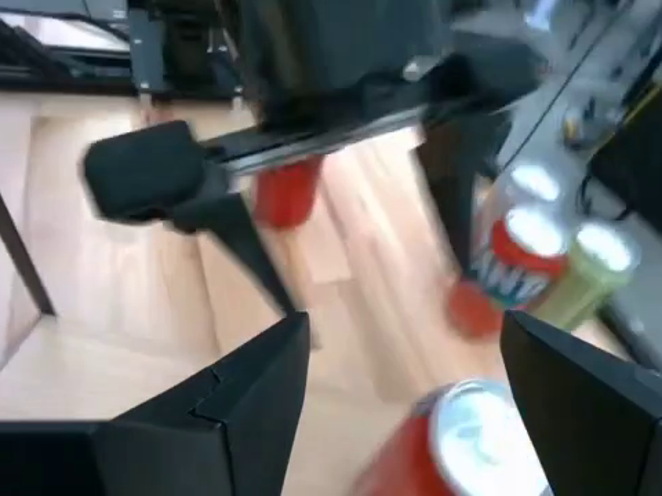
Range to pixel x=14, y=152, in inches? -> 17.9in
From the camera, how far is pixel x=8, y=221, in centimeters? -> 24.0cm
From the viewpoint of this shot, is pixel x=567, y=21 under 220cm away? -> No
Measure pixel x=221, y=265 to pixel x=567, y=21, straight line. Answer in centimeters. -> 491.3cm
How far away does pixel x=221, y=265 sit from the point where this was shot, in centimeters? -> 41.2cm
